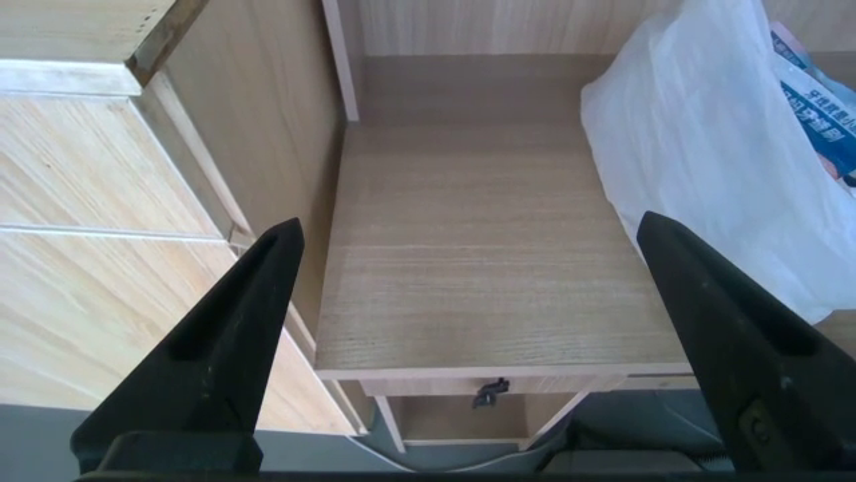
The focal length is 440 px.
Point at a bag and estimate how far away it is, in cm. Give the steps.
Position in the image: (705, 158)
Endpoints: (623, 225), (805, 137)
Size in pixels = sqrt((805 - 623)**2 + (225 - 137)**2) = 202 px
Physical size ~ 16.4 cm
Distance = focal length * physical size / size in pixels = 440 * 16.4 / 202 = 35.7 cm
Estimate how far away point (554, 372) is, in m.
0.39
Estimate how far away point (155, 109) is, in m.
0.23
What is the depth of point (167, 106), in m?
0.24
